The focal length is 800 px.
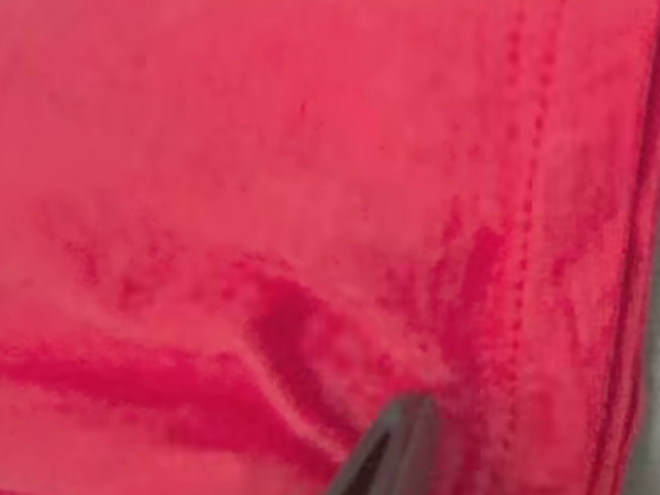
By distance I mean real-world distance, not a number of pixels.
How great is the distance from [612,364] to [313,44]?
60mm

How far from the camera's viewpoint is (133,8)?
13.6 centimetres

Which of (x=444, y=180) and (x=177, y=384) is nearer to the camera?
(x=444, y=180)

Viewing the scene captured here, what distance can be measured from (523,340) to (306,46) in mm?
50

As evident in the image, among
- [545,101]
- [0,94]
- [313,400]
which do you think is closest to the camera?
[545,101]

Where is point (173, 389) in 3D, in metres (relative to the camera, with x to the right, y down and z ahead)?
(-0.024, 0.023, 0.137)

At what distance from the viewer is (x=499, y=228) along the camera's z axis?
0.338ft

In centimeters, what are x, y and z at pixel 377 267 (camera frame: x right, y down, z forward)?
(0.7, 0.3, 11.3)

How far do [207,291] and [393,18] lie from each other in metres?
0.049

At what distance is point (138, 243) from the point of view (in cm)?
13.7

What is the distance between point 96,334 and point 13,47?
0.046 m

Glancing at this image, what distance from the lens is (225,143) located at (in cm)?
12.7

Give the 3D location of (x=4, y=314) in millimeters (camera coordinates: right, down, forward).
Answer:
(-53, 12, 155)

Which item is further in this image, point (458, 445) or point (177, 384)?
point (177, 384)

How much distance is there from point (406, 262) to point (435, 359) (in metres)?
0.014

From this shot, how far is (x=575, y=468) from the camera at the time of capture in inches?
3.85

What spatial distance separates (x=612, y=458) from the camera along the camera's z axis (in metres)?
0.097

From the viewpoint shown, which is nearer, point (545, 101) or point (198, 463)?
point (545, 101)

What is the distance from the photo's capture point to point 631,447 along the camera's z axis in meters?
0.099

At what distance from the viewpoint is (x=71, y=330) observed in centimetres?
14.8

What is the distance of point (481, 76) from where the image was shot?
10.4 centimetres

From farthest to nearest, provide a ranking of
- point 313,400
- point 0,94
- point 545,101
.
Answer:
point 0,94 > point 313,400 > point 545,101
